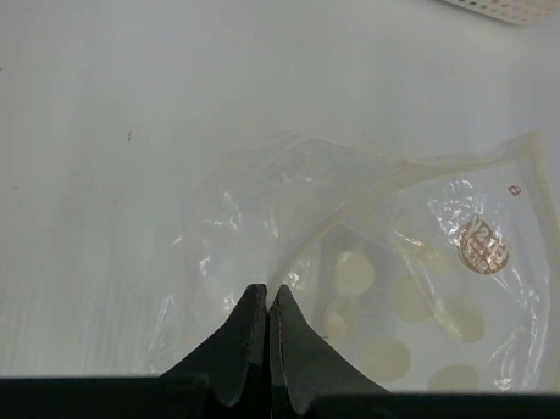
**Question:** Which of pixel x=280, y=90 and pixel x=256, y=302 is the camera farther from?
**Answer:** pixel x=280, y=90

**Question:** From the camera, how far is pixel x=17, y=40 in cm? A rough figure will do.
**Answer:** 29cm

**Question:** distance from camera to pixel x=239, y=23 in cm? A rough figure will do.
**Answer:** 35cm

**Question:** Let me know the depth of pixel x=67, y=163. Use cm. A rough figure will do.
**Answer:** 29cm

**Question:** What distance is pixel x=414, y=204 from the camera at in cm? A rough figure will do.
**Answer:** 36cm

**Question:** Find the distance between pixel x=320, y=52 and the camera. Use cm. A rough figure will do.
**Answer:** 37cm

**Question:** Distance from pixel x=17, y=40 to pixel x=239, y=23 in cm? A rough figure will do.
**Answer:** 15cm

